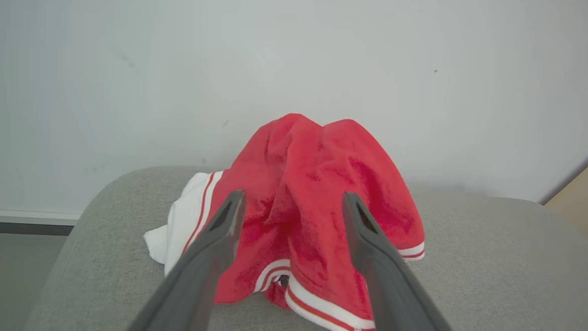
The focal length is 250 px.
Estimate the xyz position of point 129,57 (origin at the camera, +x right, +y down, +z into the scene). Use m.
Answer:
(-0.238, -0.157, 0.356)

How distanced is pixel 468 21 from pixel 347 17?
208mm

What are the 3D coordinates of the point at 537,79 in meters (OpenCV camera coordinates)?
(0.497, -0.177, 0.473)

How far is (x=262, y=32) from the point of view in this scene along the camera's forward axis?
0.365 metres

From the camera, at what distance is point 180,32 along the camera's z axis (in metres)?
0.349

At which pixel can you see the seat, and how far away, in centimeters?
[478, 264], 29.2 centimeters

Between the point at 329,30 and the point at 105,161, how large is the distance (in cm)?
45.3

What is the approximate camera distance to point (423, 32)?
395mm

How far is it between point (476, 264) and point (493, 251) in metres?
0.057

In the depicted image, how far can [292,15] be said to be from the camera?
1.174 ft

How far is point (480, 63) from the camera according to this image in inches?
17.26

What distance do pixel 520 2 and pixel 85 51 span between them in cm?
68.0

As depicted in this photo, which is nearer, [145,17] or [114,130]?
[145,17]

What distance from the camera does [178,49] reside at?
0.361m

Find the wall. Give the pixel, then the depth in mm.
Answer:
(297, 58), 394 mm

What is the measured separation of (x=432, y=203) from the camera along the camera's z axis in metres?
0.387

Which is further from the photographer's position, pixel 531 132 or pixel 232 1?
pixel 531 132

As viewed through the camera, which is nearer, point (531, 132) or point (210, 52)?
point (210, 52)

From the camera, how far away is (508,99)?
19.37 inches

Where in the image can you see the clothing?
(308, 173)
